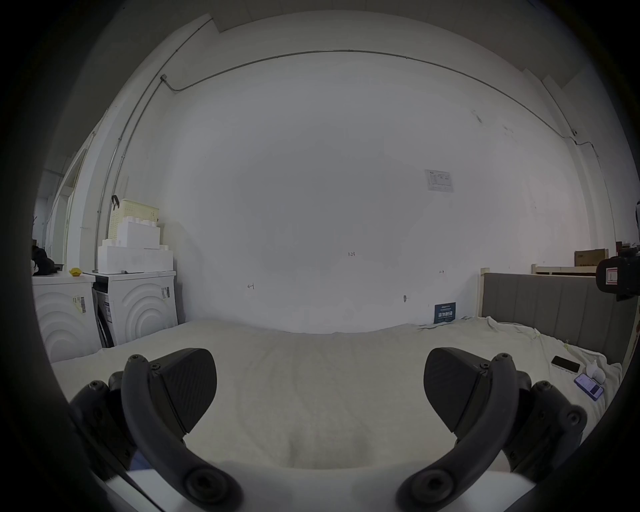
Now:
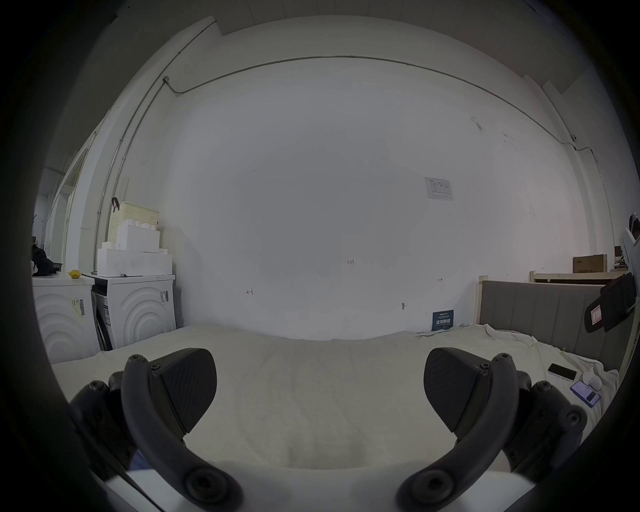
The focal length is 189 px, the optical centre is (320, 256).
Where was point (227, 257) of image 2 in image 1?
[228, 252]
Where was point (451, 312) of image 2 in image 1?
[453, 304]
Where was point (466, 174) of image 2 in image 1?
[467, 166]
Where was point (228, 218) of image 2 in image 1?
[228, 213]
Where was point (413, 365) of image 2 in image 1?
[415, 357]
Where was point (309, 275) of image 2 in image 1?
[310, 268]
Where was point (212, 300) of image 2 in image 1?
[213, 295]
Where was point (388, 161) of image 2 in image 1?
[388, 154]
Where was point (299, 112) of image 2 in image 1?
[297, 106]
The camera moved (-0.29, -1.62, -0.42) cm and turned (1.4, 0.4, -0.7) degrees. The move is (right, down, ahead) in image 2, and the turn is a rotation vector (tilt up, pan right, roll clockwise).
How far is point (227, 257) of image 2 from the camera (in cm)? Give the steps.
Match in image 1: (228, 252)
Lens distortion: too large to triangulate
Estimated depth ≈ 118.3 cm
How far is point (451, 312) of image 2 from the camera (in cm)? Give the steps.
Match in image 1: (453, 304)
Lens distortion: too large to triangulate
Estimated depth ≈ 105.5 cm
